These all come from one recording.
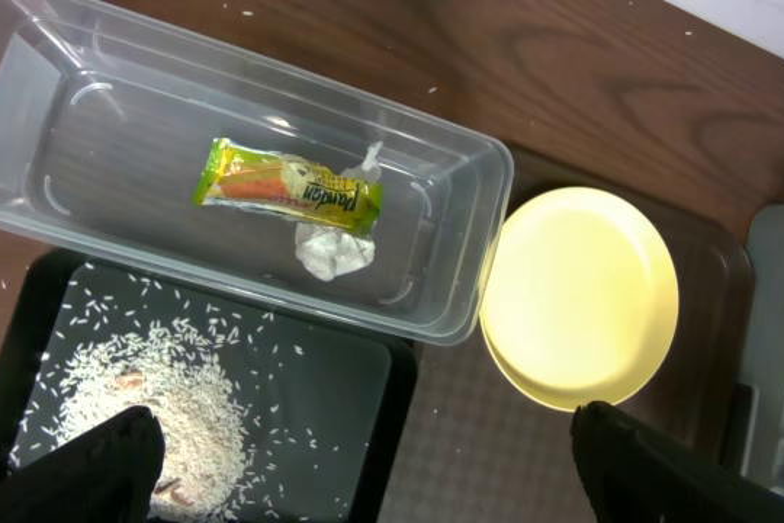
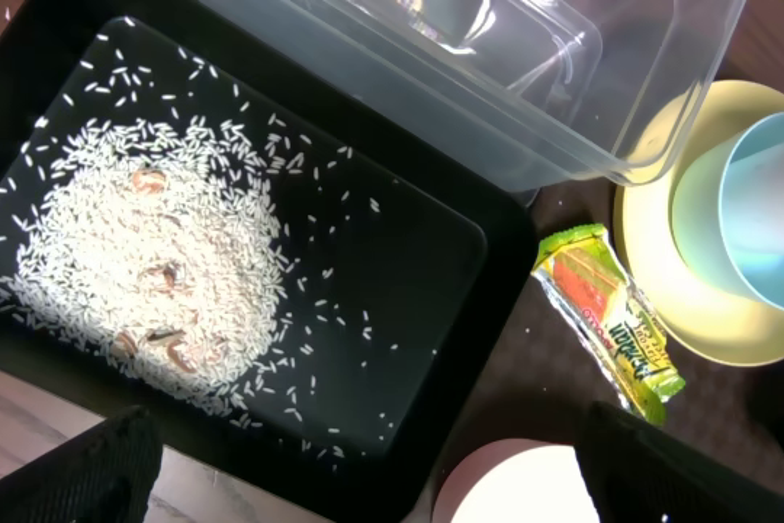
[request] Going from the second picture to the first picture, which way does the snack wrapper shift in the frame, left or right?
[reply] left
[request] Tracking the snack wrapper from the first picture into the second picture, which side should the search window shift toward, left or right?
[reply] right
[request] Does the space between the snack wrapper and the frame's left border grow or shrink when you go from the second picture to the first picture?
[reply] shrink
